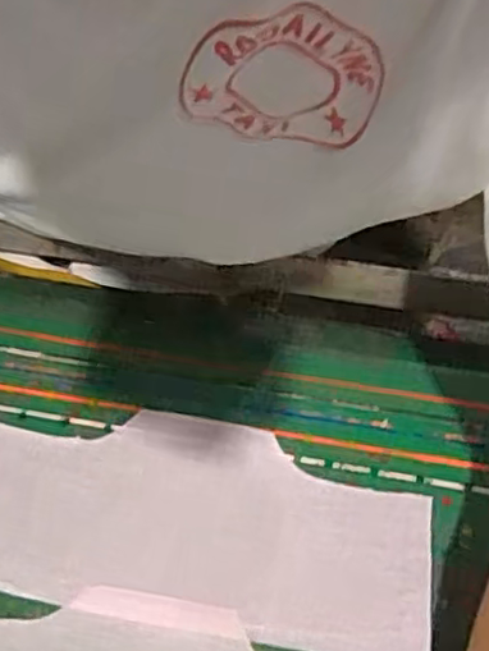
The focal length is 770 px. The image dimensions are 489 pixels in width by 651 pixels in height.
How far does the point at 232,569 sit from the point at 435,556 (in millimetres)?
125

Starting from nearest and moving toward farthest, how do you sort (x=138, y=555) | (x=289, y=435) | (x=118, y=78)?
(x=118, y=78), (x=138, y=555), (x=289, y=435)

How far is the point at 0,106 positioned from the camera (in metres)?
0.348

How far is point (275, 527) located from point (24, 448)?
17.0 centimetres

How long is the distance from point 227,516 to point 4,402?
0.172 metres

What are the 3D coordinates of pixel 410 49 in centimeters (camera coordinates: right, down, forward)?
(5.4, -9.0, 27.2)

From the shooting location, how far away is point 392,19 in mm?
265

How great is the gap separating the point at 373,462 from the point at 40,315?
0.274 m

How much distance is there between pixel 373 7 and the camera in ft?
0.861

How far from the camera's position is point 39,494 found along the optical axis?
47.1 centimetres

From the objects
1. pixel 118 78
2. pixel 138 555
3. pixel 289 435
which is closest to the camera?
pixel 118 78

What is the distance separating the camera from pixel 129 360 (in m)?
0.545

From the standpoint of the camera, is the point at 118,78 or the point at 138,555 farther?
the point at 138,555

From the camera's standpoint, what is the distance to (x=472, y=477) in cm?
50.3

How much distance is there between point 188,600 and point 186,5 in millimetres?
316

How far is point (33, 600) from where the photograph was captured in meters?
0.431

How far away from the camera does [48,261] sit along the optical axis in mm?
632

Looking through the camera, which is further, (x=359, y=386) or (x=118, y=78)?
(x=359, y=386)

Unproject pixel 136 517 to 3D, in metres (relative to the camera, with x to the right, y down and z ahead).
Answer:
(-0.068, 0.120, 0.467)

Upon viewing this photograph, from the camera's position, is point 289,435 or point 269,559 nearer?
point 269,559

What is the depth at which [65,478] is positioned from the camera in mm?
478

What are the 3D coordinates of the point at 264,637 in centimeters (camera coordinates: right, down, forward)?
(1.2, 17.9, 42.7)

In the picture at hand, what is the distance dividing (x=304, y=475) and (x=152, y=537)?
0.348 feet
